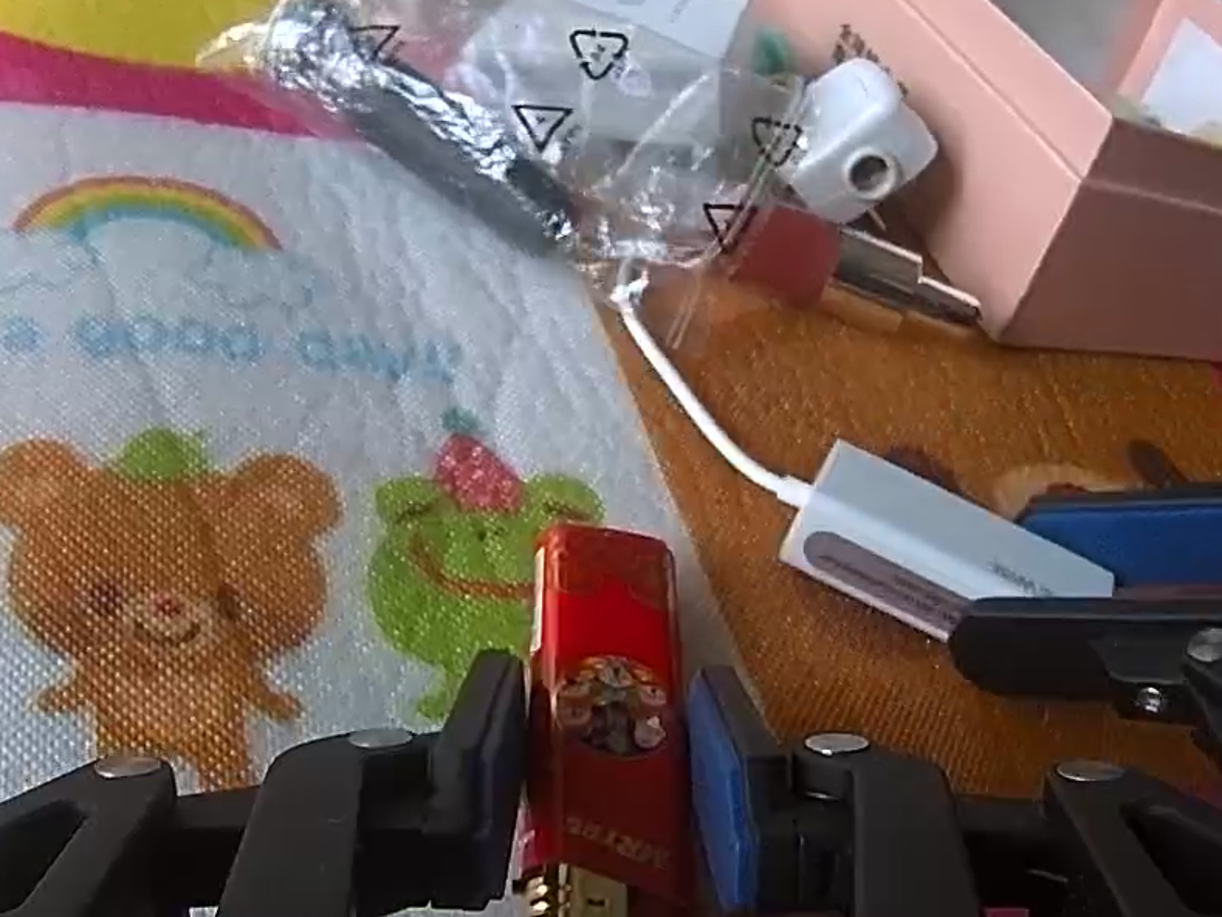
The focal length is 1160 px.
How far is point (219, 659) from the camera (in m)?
0.160
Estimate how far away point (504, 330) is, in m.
0.239
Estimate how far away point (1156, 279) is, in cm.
28.1
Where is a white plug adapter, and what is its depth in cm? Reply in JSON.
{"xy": [880, 535], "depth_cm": 18.7}
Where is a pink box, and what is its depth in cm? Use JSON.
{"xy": [1095, 226], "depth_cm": 26.3}
